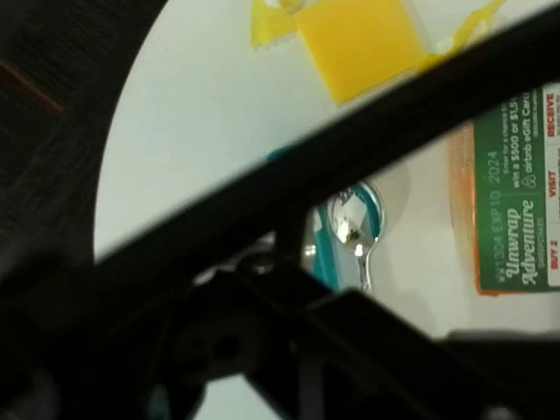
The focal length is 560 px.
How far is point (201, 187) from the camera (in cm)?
37.3
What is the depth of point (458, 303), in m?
0.363
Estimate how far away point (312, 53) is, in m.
0.351
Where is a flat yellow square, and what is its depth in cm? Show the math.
Pixel: (361, 36)
Opposite edges: (313, 60), (407, 13)
Span in the image = √((407 - 313)² + (60 - 13)²) = 105 px
Physical span ≈ 6.5 cm
Distance = focal length × physical span / span in the image = 560 × 6.5 / 105 = 34.7 cm
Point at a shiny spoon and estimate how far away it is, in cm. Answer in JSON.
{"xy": [354, 221], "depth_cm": 34.7}
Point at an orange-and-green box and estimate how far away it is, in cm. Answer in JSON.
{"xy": [532, 197], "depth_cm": 23.4}
